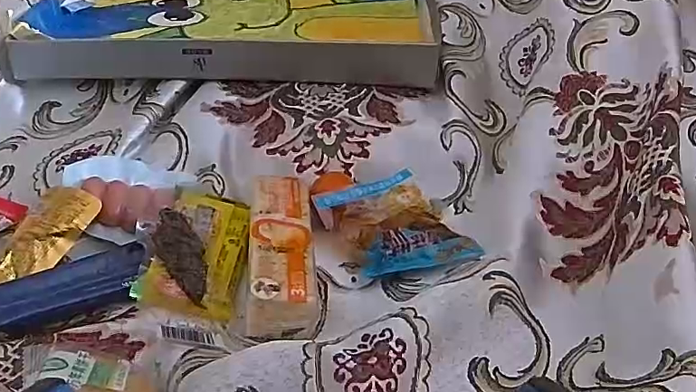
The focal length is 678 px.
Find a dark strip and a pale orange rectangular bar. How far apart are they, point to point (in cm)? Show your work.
Dark strip: at (182, 247), depth: about 38.1 cm
Pale orange rectangular bar: at (282, 259), depth: about 35.6 cm
Gap in the image plane: about 5.8 cm
Depth gap = 38.1 - 35.6 = 2.5 cm
Distance = sqrt(gap in the image plane^2 + depth gap^2) = sqrt(5.8^2 + 2.5^2) = 6.3 cm
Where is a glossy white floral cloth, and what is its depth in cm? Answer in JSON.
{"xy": [605, 159], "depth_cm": 38.2}
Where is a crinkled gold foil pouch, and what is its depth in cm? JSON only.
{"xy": [44, 232], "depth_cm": 39.9}
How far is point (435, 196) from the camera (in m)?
0.45
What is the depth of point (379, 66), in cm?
49.4
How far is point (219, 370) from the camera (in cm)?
30.0
